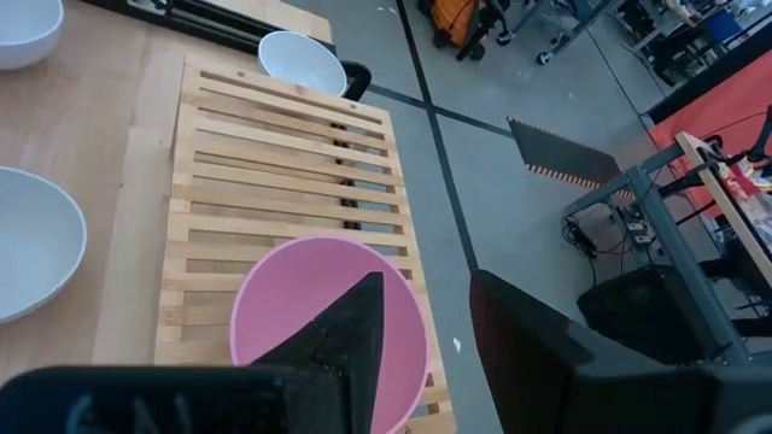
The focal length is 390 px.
<question>I'd like the distance from the camera to the white bowl at pixel (41, 215).</question>
<answer>38.2 cm</answer>
<question>Do I correct left or right to get aligned with the pink bowl at pixel (298, 279)?</question>
<answer>Left</answer>
<question>Should the end effector go left or right so it's aligned with the white bowl at pixel (41, 215)?</question>
<answer>Left</answer>
<question>If we only count the gripper's forward direction, how far is the pink bowl at pixel (298, 279) from the fingertips?</question>
<answer>17.2 cm</answer>
